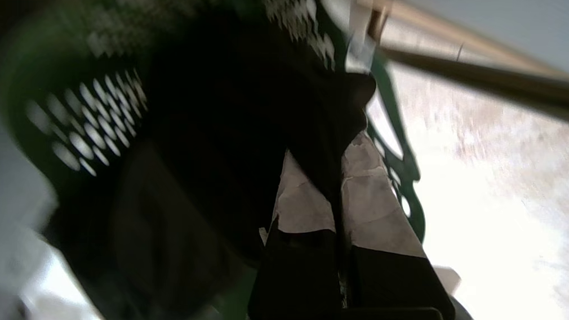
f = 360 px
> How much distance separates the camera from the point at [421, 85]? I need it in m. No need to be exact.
0.63
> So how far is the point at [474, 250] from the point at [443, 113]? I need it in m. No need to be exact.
0.33
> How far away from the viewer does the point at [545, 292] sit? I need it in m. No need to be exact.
0.84
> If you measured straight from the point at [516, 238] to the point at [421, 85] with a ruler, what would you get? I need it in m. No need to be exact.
0.42
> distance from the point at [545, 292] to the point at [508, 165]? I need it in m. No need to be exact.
0.37
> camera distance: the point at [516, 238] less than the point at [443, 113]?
no
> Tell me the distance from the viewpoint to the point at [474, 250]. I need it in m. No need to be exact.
0.77
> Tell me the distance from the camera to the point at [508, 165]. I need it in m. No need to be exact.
0.70
